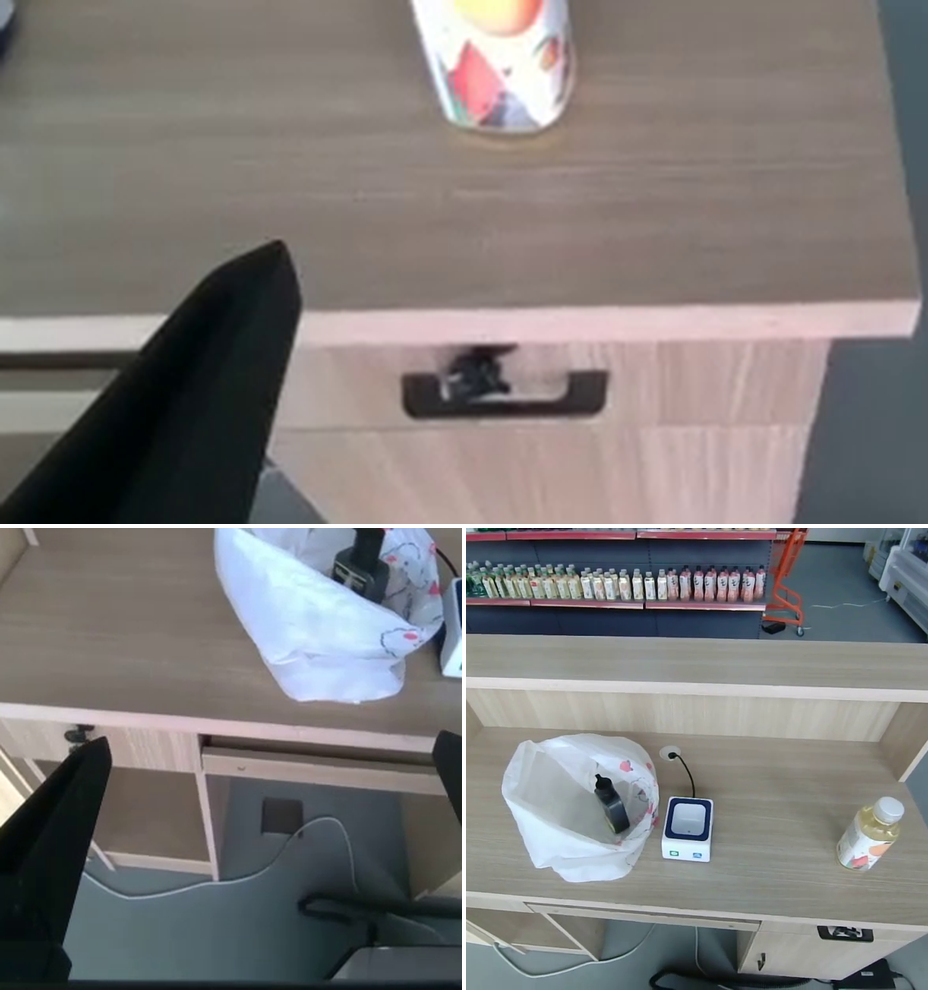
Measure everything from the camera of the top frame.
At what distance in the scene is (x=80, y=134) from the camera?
0.555m

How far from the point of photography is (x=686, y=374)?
0.503m

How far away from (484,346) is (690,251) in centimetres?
10.8

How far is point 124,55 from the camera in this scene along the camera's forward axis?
0.585 meters

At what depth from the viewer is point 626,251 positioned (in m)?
0.455

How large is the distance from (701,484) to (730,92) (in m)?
0.261

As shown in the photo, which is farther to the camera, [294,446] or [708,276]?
[294,446]

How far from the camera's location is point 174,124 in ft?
1.796

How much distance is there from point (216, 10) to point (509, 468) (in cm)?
30.8

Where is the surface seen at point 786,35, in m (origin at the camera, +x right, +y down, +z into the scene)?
(0.163, -0.114, 0.510)

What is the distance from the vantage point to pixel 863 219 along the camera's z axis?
1.457ft

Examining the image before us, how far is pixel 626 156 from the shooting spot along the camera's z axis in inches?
19.06

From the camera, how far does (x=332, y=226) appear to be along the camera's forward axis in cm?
49.1

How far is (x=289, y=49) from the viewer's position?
1.856 feet

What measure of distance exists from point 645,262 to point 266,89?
8.73 inches

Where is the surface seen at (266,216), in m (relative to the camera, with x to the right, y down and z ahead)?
(-0.090, -0.020, 0.502)

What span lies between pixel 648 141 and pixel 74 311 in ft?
0.891

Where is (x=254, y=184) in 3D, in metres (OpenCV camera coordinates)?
(-0.097, -0.036, 0.514)

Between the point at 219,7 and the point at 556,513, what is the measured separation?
375mm
